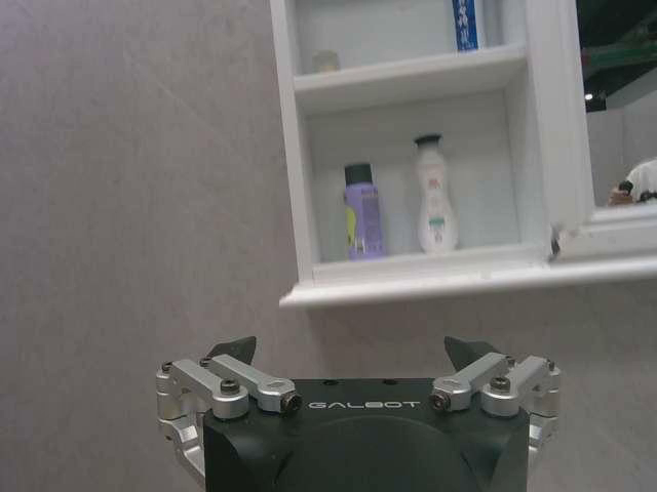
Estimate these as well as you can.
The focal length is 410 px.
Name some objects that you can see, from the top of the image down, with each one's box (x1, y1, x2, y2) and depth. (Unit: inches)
white wall cabinet: [271, 0, 657, 306], 18.2 in
white bottle: [415, 134, 458, 253], 19.8 in
purple bottle: [345, 163, 385, 260], 19.7 in

